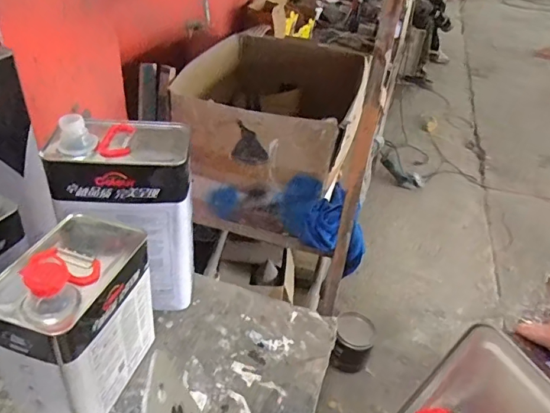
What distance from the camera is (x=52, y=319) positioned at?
443 mm

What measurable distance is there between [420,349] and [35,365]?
147.2 cm

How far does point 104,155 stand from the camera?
54.2 centimetres

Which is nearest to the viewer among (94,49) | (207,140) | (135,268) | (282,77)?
(135,268)

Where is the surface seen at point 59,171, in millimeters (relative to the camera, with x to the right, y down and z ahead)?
(-252, -41, 538)

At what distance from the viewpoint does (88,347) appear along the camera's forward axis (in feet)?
1.558

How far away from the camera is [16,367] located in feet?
1.535

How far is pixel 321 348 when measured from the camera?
2.171 feet

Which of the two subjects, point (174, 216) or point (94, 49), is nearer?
point (174, 216)

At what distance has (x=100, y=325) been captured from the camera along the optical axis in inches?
18.79

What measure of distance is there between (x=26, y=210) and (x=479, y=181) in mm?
2505

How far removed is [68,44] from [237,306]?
1.655 ft

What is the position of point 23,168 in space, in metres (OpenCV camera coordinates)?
(-0.354, -0.054, 0.645)

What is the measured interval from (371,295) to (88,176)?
1496mm

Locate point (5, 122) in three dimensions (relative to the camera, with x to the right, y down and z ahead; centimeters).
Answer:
(-35.9, -11.2, 61.1)

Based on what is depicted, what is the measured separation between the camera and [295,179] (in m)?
0.959

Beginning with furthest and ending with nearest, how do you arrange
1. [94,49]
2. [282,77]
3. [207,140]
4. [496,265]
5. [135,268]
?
[496,265] > [282,77] > [207,140] > [94,49] > [135,268]

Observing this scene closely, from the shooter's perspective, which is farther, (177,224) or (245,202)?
(245,202)

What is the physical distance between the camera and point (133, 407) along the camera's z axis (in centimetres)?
55.9

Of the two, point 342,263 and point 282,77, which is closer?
point 342,263

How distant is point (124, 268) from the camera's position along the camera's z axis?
51.8 cm

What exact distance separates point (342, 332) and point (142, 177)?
1.171 metres

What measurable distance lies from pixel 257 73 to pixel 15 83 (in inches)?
33.50
